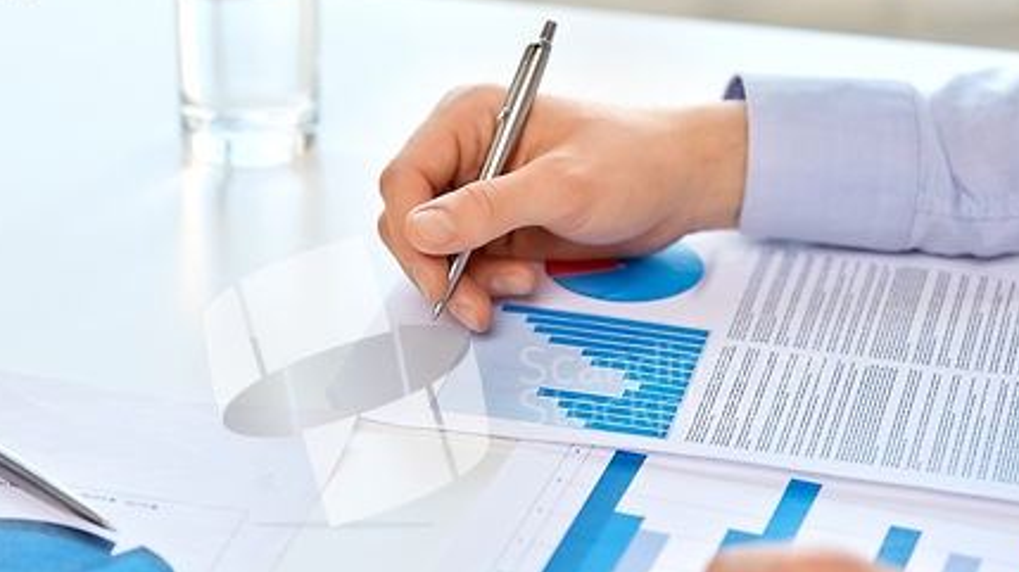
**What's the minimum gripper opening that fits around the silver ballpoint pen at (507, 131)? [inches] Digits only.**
0.3

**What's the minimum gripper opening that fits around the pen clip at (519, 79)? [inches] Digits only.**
0.2

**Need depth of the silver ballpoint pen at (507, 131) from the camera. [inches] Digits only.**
29.1

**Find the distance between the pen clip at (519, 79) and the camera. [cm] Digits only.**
74.6

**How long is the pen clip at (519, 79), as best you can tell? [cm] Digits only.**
3.6

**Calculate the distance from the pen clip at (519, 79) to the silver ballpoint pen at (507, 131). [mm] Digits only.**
23

